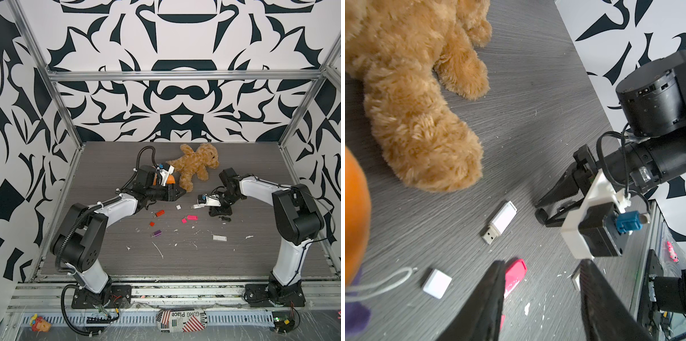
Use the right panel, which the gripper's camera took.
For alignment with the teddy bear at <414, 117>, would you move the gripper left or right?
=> left
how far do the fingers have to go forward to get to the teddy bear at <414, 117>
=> about 6.9 centimeters
